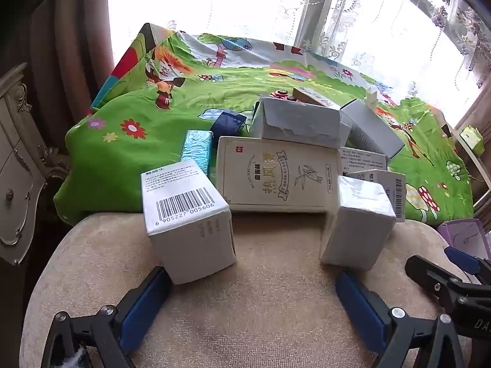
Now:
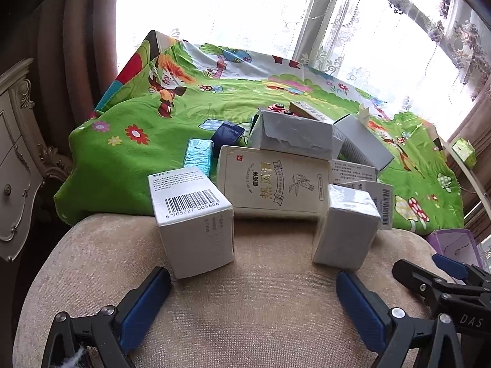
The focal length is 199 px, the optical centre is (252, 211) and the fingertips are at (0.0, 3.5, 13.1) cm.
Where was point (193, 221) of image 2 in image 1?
[186, 226]
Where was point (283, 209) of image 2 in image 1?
[288, 204]
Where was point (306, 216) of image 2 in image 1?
[314, 211]
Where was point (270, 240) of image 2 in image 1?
[275, 237]
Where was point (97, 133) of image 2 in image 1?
[92, 131]
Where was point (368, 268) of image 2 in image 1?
[379, 266]
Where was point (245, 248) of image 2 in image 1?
[248, 247]
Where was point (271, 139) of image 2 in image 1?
[273, 128]
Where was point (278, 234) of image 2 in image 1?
[283, 230]
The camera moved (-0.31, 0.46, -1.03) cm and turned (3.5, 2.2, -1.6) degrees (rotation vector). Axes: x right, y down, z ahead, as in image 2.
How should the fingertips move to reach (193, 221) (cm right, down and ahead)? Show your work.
In image 1: (186, 226)
Lens distortion: too large to triangulate
Depth ≈ 8.8 cm
Right of the camera = (x − centre x) × depth ÷ focal length = (193 − 252) × 8.8 ÷ 199 = -2.6 cm
Down from the camera = (y − centre y) × depth ÷ focal length = (221 − 211) × 8.8 ÷ 199 = 0.4 cm
From the fingertips = (right, down, depth) − fingertips = (-2.6, 0.4, 8.8) − (0.0, 3.5, 13.1) = (-2.6, -3.1, -4.3) cm
Between the fingers? no
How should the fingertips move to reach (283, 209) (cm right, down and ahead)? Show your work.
In image 1: (288, 204)
Lens distortion: small
With the camera's turn undone = (288, 204) rotated by (-3.5, -2.2, 1.6) degrees = (280, 217)
Disparity in y = 217 − 209 = 8 px, too small to triangulate
Depth ≈ 14.6 cm
Right of the camera = (x − centre x) × depth ÷ focal length = (283 − 252) × 14.6 ÷ 199 = 2.3 cm
Down from the camera = (y − centre y) × depth ÷ focal length = (209 − 211) × 14.6 ÷ 199 = -0.1 cm
From the fingertips = (right, down, depth) − fingertips = (2.3, -0.1, 14.6) − (0.0, 3.5, 13.1) = (2.3, -3.6, 1.5) cm
Between the fingers? no
